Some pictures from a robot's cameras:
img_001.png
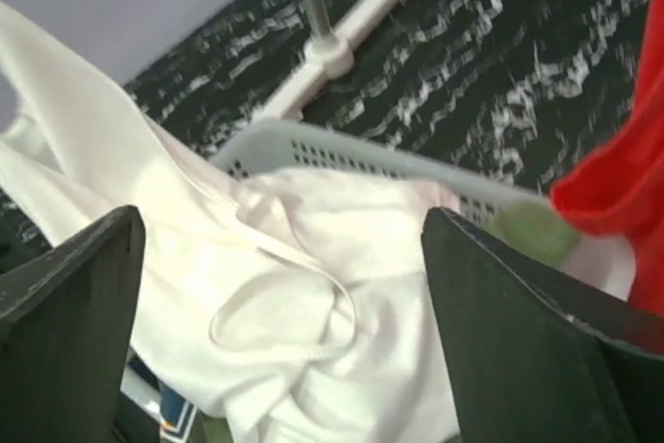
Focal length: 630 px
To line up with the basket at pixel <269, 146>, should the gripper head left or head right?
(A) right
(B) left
B
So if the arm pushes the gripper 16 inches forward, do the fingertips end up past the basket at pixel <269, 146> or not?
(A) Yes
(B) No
A
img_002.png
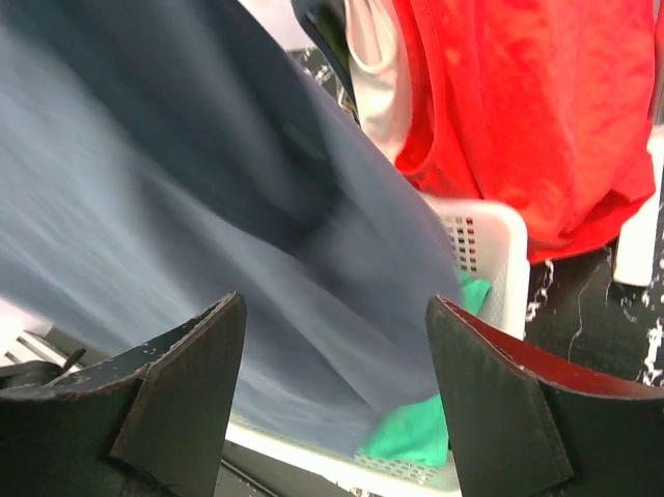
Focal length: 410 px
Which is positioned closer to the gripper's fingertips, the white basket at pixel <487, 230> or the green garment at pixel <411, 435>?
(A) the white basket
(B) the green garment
B
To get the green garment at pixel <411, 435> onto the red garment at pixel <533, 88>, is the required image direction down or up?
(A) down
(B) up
B
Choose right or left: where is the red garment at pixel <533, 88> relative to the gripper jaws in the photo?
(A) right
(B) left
A
